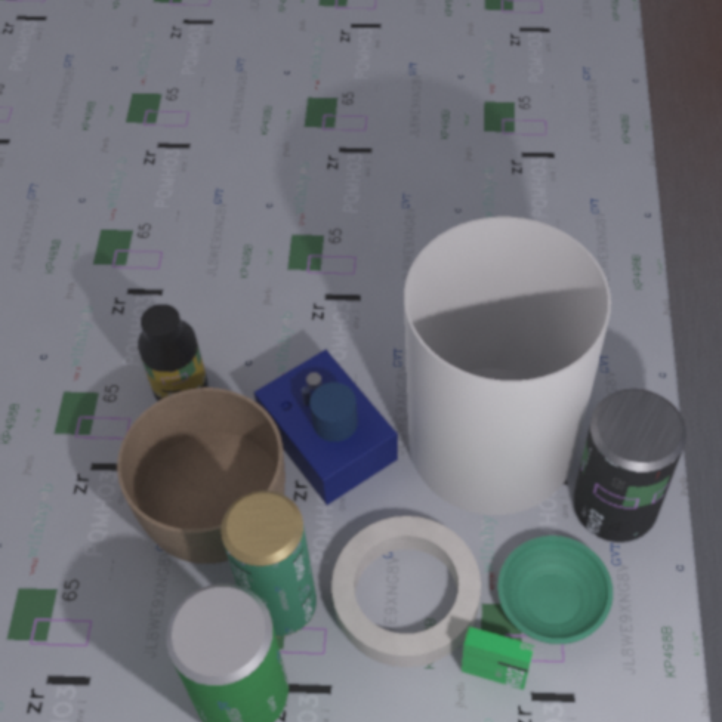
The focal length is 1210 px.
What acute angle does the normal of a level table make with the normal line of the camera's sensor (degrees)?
about 33 deg

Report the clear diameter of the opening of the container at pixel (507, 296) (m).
about 0.134 metres

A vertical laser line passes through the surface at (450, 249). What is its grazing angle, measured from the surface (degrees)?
about 0 deg

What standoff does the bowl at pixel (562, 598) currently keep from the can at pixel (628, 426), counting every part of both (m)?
about 0.019 metres

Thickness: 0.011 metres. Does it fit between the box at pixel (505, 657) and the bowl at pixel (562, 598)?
yes

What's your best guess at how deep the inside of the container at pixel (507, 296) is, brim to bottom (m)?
about 0.188 metres

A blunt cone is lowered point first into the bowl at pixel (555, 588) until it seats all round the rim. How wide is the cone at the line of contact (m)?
about 0.075 metres

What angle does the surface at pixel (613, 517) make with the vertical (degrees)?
about 0 deg

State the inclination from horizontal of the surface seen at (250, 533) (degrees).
about 0 deg

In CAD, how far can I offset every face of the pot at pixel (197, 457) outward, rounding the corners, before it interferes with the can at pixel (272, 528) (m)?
about 0.018 metres

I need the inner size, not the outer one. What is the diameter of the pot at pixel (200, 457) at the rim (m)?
about 0.115 metres

